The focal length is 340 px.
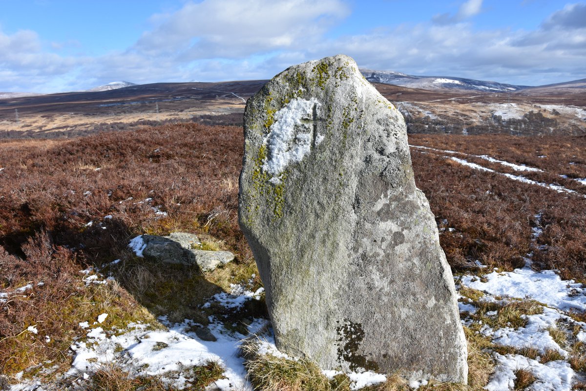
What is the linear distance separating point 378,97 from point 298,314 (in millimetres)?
2449

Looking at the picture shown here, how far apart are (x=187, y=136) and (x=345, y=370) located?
14835 mm

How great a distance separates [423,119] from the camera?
51938mm

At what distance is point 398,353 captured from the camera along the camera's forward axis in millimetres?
3662

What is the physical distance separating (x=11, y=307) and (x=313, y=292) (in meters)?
3.41

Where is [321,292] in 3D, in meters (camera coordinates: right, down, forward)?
(0.30, 1.04, 3.66)

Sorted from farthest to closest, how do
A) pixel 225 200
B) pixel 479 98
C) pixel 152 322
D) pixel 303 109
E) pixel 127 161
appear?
1. pixel 479 98
2. pixel 127 161
3. pixel 225 200
4. pixel 152 322
5. pixel 303 109

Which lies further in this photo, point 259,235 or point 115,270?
point 115,270

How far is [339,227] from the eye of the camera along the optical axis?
140 inches

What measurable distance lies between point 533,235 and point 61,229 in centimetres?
1026

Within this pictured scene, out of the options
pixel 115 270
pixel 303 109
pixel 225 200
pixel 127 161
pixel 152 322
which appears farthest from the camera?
pixel 127 161

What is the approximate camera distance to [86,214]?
21.4ft

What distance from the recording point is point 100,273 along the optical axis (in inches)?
196

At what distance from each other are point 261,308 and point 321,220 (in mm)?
2153

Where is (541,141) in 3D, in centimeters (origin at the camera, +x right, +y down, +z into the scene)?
(2269, -488, 3109)

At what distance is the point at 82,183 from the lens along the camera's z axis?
8148mm

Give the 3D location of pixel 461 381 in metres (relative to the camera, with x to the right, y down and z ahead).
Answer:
(1.78, 1.96, 3.60)

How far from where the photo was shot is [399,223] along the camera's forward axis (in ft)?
11.5

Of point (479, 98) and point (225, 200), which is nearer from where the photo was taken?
point (225, 200)

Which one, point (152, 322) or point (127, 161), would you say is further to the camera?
point (127, 161)

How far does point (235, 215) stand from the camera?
23.8 feet

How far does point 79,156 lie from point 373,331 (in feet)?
45.7

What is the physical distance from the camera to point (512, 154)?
23875 mm
